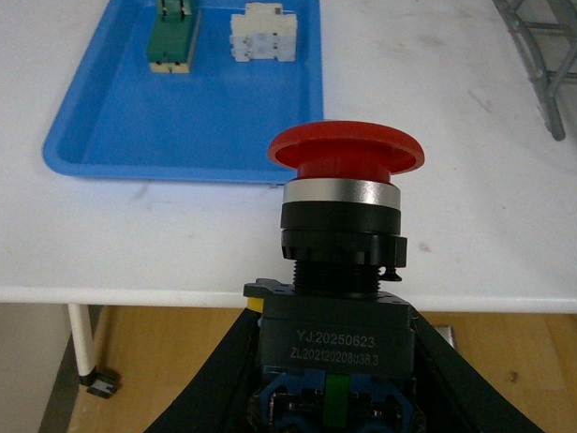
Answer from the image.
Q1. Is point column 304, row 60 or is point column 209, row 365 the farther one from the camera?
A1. Point column 304, row 60.

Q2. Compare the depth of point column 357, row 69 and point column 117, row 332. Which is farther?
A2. Point column 117, row 332.

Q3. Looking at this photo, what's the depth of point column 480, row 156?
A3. 15.5 inches.

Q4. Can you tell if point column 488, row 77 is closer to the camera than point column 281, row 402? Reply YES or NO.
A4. NO.

